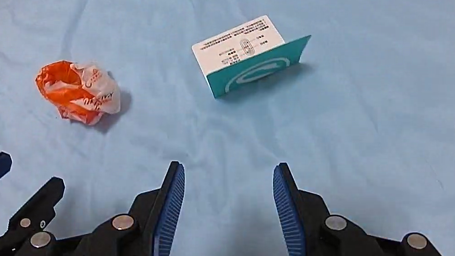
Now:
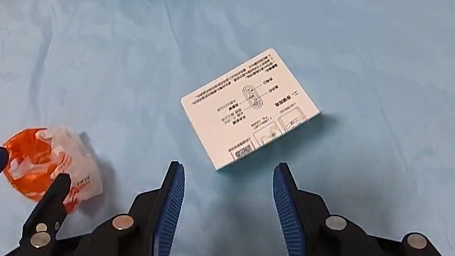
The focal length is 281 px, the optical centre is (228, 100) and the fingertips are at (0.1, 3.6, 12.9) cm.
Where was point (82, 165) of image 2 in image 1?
[107, 82]
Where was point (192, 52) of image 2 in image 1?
[205, 16]
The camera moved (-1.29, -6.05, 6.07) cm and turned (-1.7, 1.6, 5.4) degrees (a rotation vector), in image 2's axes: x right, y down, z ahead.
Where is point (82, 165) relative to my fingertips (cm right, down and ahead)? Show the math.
Same point in image 1: (107, 82)
Lens distortion: too large to triangulate
Depth ≈ 18.1 cm
Right of the camera ≈ -10.6 cm
Down from the camera ≈ 4.8 cm
Offset = (right, down, depth) − fingertips = (-10.6, 4.8, 18.1) − (0.1, 3.6, 12.9) = (-10.7, 1.2, 5.2) cm
If I closed now, would that point be between the fingertips? no
